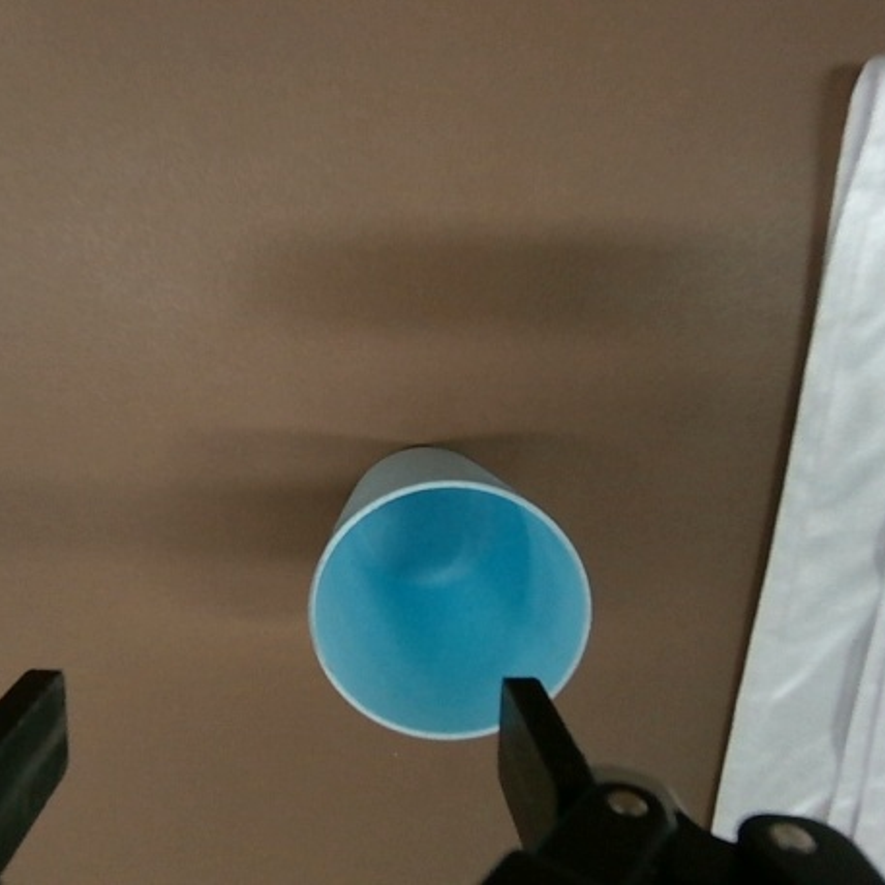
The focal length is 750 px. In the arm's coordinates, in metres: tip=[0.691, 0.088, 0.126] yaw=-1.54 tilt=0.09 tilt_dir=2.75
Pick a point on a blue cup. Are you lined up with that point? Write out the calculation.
Blue cup: at (448, 585)
Going straight down, the gripper lands at: (316, 536)
Offset right in the image ≈ 0.049 m
Offset up in the image ≈ -0.019 m
Image right, in the arm's axes = (cos(yaw), sin(yaw)) = (cos(-1.54), sin(-1.54)) = (0.031, -1.000)
Image up, in the arm's axes = (-sin(yaw), cos(yaw)) = (1.000, 0.031)
Move = offset right · image right + offset up · image up = 0.049 · (0.031, -1.000) + (-0.019) · (1.000, 0.031) = (-0.017, -0.050) m
New position = tip + move = (0.691, 0.088) + (-0.017, -0.050) = (0.674, 0.038) m
Length of the move = √((-0.017)² + (-0.050)²) = 0.053 m
Lined up (within 0.02 m)? 0.053 ≥ 0.02, so no
